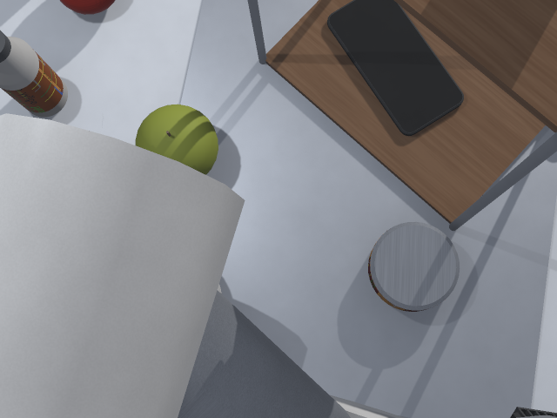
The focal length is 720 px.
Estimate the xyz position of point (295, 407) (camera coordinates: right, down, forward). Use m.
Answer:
(0.008, 0.092, 0.336)

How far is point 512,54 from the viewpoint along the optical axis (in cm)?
41.2

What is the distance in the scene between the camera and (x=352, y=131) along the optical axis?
2.425ft

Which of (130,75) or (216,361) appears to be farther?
(130,75)

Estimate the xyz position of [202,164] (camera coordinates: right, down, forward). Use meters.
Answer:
(-0.073, -0.043, 0.692)

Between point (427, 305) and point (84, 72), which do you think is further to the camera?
point (84, 72)

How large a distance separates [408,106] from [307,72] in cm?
11.1

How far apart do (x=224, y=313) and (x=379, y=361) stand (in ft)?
1.403

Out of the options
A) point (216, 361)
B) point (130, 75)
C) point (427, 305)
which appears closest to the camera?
point (216, 361)

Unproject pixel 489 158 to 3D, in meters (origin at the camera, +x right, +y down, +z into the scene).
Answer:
(0.213, -0.051, 0.727)

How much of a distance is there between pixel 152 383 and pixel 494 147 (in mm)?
556

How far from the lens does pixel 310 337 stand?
71.1cm

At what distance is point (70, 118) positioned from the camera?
0.767 m

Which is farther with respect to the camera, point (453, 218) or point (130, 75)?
point (130, 75)

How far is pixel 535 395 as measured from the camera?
69.4cm

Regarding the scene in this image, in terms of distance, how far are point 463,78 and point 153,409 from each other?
57.9 centimetres

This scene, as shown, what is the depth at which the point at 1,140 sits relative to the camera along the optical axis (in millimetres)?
259

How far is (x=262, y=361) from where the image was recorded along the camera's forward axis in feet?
1.058

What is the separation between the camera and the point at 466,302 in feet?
2.331

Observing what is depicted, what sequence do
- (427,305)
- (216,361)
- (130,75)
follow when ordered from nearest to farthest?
(216,361), (427,305), (130,75)

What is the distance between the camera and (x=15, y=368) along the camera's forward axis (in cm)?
23.4

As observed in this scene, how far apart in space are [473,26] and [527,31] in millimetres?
31

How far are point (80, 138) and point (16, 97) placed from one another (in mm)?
507
